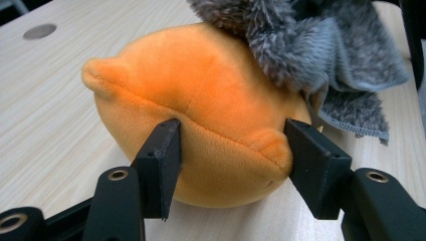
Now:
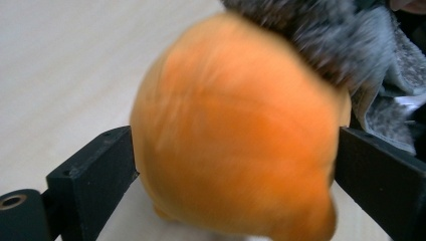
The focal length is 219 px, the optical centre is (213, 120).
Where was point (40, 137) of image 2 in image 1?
[64, 184]
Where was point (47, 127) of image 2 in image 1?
[70, 174]
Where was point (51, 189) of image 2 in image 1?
on the gripper
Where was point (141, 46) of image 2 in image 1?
hidden
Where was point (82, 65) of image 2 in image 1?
hidden
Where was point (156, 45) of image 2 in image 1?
hidden
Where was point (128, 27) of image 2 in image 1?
hidden
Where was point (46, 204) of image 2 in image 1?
on the gripper
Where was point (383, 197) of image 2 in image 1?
on the gripper
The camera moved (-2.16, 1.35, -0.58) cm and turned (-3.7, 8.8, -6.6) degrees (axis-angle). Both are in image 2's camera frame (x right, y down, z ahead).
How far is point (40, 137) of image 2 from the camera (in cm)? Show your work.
Match in image 1: (64, 184)
Lens distortion: small
Without the rotation = (64, 184) rotated by (3.7, -8.8, 6.6) degrees = (5, 155)
Parallax in x = 5 - 40 = -35 px
Pixels from centre = 5 - 213 = -208 px
Depth = (focal length * move right - pixels from centre * move ahead) / parallax = (219 * (-2.16) - (-208) * (-0.58)) / (-35) = (-473.04 - 120.64) / (-35) = -593.68 / (-35) = 17.0 cm
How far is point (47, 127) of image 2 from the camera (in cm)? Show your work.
Match in image 1: (70, 174)
Lens distortion: small
Without the rotation = (70, 174) rotated by (3.7, -8.8, 6.6) degrees = (13, 144)
Parallax in x = 13 - 47 = -34 px
Pixels from centre = 13 - 213 = -200 px
Depth = (focal length * move right - pixels from centre * move ahead) / parallax = (219 * (-2.16) - (-200) * (-0.58)) / (-34) = (-473.04 - 116) / (-34) = -589.04 / (-34) = 17.3 cm
